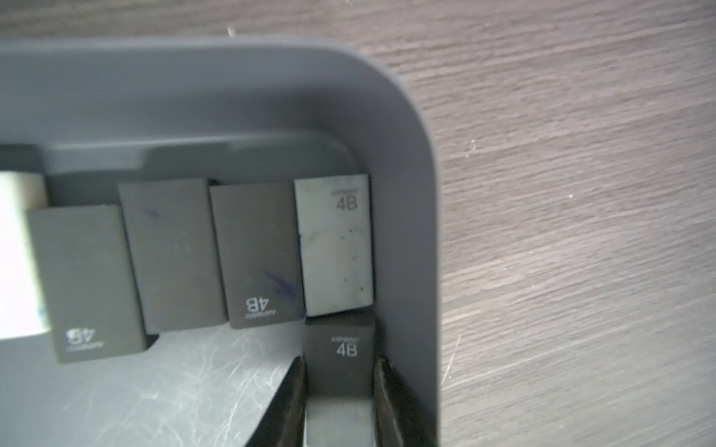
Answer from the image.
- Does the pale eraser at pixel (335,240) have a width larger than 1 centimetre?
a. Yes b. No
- a. Yes
